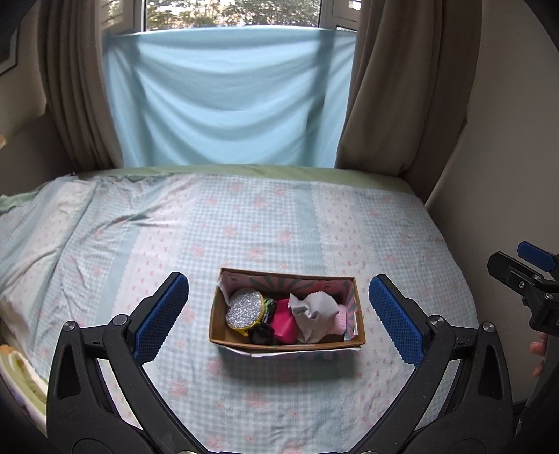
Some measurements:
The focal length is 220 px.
How far away from the viewer does pixel (240, 116) sit (cm)? 98.2
Taking depth into account, what's the distance between pixel (172, 342) and pixel (240, 116) (cm)? 98.3
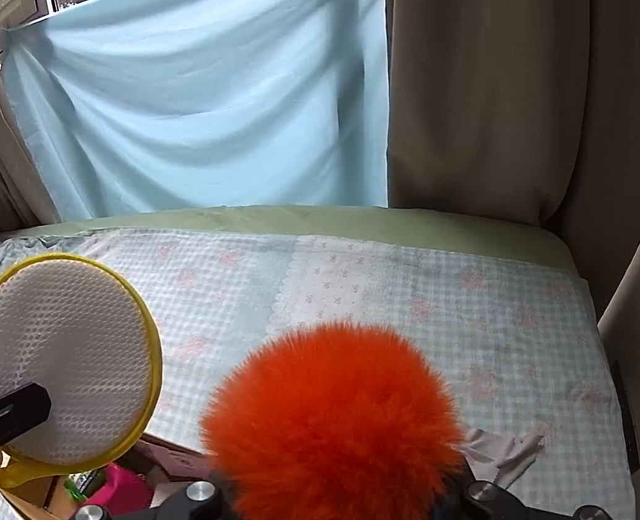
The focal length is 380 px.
How far away from the viewer does pixel (313, 470) sit (cm)? 6.5
Taking depth into account, what's the distance between pixel (313, 470) and pixel (372, 210) (cm)? 75.3
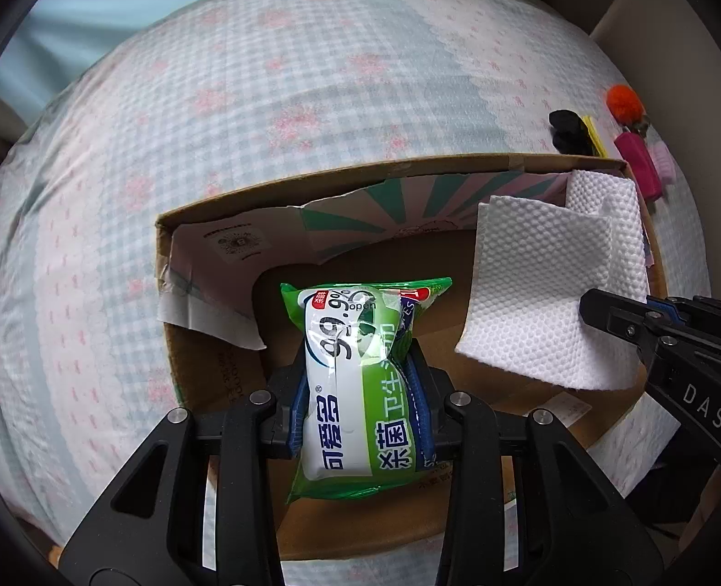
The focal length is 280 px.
How far away from the viewer does pixel (378, 349) sit (cm)? 8.6
Taking depth into account, what's the distance between pixel (381, 76) and pixel (378, 349) (cm)? 27.3
